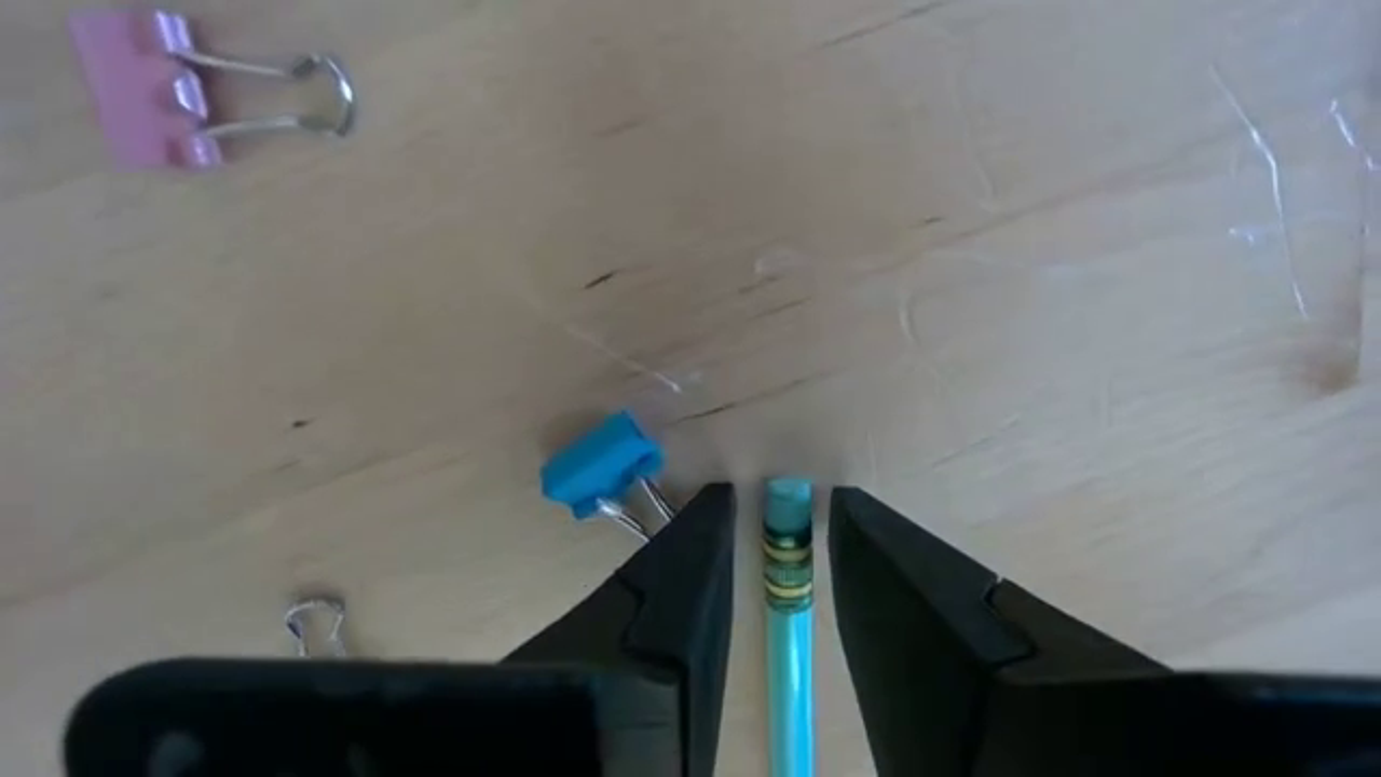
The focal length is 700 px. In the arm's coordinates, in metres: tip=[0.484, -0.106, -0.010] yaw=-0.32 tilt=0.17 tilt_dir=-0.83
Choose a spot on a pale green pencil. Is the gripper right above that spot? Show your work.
Pale green pencil: at (786, 605)
Going straight down, the gripper lands at: (761, 517)
Gap right in the picture ≈ 0.001 m
Gap up in the picture ≈ -0.008 m
Picture right, in the arm's axes = (cos(yaw), sin(yaw)) = (cos(-0.32), sin(-0.32)) = (0.949, -0.315)
Picture up, in the arm's axes = (-sin(yaw), cos(yaw)) = (0.315, 0.949)
Move = gap right × picture right + gap up × picture up = 0.001 × (0.949, -0.315) + (-0.008) × (0.315, 0.949) = (-0.002, -0.008) m
Target = tip + move = (0.484, -0.106) + (-0.002, -0.008) = (0.482, -0.114) m
Distance to move = √((-0.002)² + (-0.008)²) = 0.008 m
Lined up (within 0.02 m)? 0.008 < 0.02, so yes
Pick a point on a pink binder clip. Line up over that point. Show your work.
Pink binder clip: at (162, 83)
Going straight down, the gripper lands at: (761, 517)
Gap right in the picture ≈ -0.065 m
Gap up in the picture ≈ 0.064 m
Picture right, in the arm's axes = (cos(yaw), sin(yaw)) = (cos(-0.32), sin(-0.32)) = (0.949, -0.315)
Picture up, in the arm's axes = (-sin(yaw), cos(yaw)) = (0.315, 0.949)
Move = gap right × picture right + gap up × picture up = -0.065 × (0.949, -0.315) + 0.064 × (0.315, 0.949) = (-0.042, 0.081) m
Target = tip + move = (0.484, -0.106) + (-0.042, 0.081) = (0.442, -0.025) m
Distance to move = √((-0.042)² + 0.081²) = 0.091 m
Lined up to begin with (within 0.02 m)? 0.091 ≥ 0.02, so no
